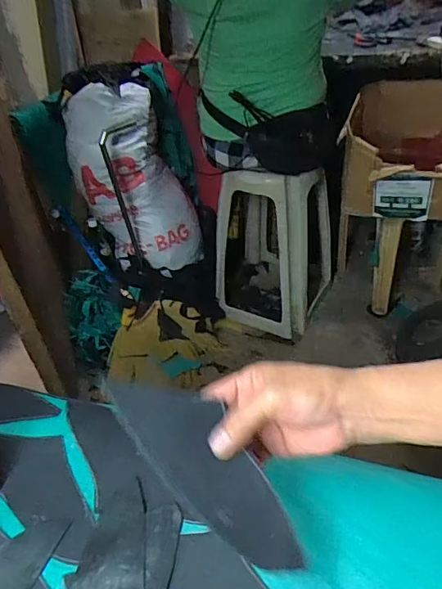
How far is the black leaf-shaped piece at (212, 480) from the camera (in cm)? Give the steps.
Endpoints: (107, 381), (303, 568)
True size ~ 19.7 cm
Apparent size = sqrt((303 - 107)**2 + (568 - 381)**2) = 271 px
Focal length ~ 470 px
Depth = focal length * true size / apparent size = 470 * 19.7 / 271 = 34.2 cm
